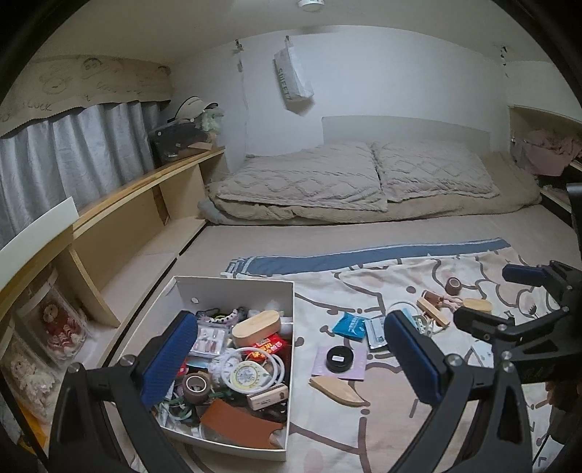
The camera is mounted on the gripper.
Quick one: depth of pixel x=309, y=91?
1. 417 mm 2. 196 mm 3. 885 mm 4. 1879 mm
3. 885 mm
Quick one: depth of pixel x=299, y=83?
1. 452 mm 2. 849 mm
2. 849 mm
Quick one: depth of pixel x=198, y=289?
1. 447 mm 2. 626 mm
1. 447 mm
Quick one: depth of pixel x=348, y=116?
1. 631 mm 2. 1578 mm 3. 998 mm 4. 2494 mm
3. 998 mm
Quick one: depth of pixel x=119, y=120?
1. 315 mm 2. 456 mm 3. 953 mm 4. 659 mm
4. 659 mm
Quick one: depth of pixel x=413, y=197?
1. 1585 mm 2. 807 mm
2. 807 mm
